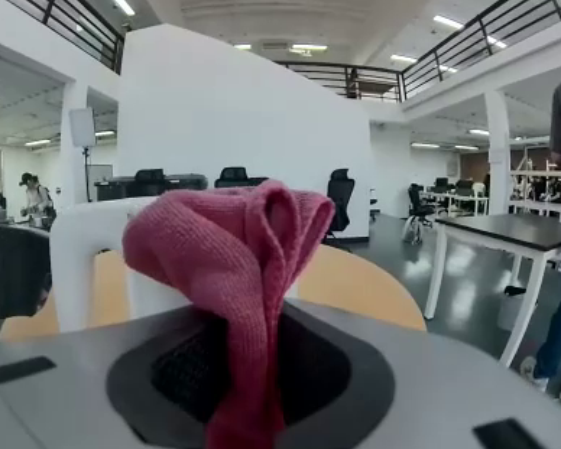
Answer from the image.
Prompt: How far off is the spot at x=395, y=231 from whoever took this picture?
Response: about 4.21 m

Prompt: distance from camera to the spot at x=129, y=169?
Response: about 2.89 m

Prompt: From this vantage point, how far off is the spot at x=288, y=163?
Response: about 3.05 m

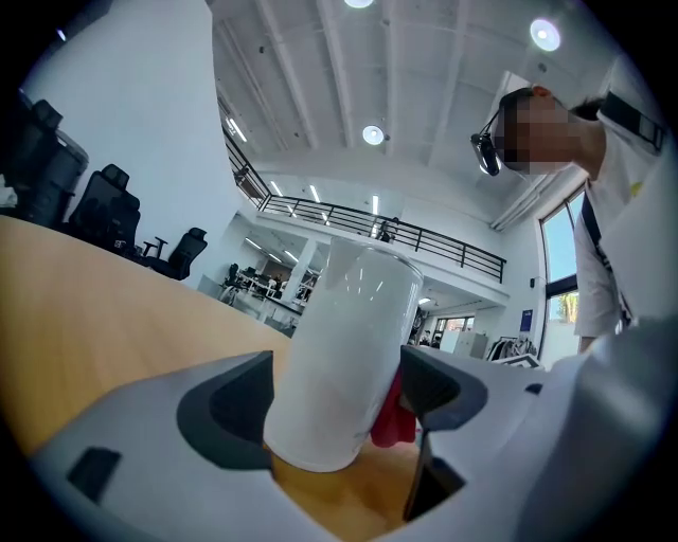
Prompt: How far off is the spot at x=213, y=264 from whoever took this picture?
Response: about 4.95 m

Prompt: distance from camera to the spot at x=439, y=141?
Response: about 3.49 m

Prompt: From this vantage point, how far off is the spot at x=270, y=216?
Response: about 4.73 m

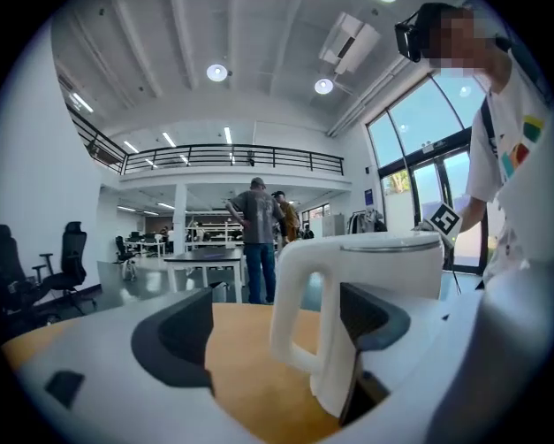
Prompt: How far off is the spot at x=199, y=116 from whoever took this picture?
Response: about 3.64 m

Prompt: distance from camera to the spot at x=231, y=279?
Response: about 2.87 m

Prompt: From this vantage point, how far off is the spot at x=198, y=186?
Response: about 3.54 m

